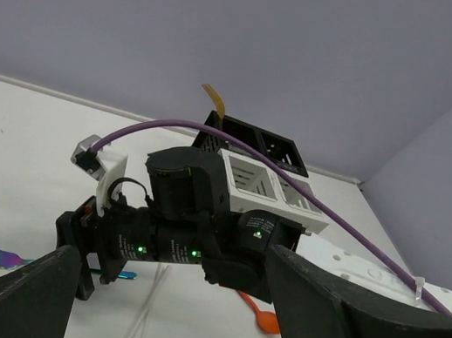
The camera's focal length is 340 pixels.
* **the orange spoon at [267, 321] L/R of the gripper:** right
* **forward gap from fingertips along the tool axis to the orange spoon at [267, 321]:** 11.7 centimeters
